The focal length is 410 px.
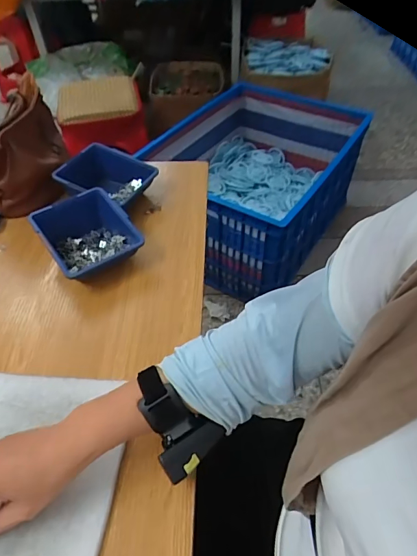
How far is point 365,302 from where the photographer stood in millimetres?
265

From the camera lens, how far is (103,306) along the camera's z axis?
56.4cm

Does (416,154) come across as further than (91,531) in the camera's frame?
Yes

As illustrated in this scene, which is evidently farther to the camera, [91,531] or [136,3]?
[136,3]

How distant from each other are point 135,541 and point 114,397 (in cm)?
13.0

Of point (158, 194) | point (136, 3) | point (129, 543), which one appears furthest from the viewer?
point (136, 3)

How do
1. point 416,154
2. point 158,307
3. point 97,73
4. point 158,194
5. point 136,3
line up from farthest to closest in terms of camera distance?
point 416,154
point 97,73
point 136,3
point 158,194
point 158,307

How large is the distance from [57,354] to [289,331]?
31.6 centimetres

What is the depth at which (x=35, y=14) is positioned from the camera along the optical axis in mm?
1609

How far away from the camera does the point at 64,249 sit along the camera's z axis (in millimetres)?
613

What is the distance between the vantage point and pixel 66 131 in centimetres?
138.0

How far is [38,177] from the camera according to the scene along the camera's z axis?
26.37 inches

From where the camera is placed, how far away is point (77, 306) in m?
0.561

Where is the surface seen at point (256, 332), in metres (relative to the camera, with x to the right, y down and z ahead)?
(0.044, 0.050, 0.371)

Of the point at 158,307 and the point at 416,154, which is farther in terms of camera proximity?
the point at 416,154

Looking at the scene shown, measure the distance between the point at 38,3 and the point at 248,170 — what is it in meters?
1.002

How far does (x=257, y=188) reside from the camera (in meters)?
1.610

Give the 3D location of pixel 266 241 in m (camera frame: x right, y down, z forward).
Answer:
(0.170, -0.107, 1.192)

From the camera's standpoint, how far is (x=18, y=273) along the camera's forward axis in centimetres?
60.5

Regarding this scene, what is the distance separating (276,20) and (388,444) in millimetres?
2171

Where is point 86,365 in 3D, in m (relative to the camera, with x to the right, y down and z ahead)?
(-0.152, 0.108, 0.503)

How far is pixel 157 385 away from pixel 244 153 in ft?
4.908

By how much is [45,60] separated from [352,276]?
6.385ft
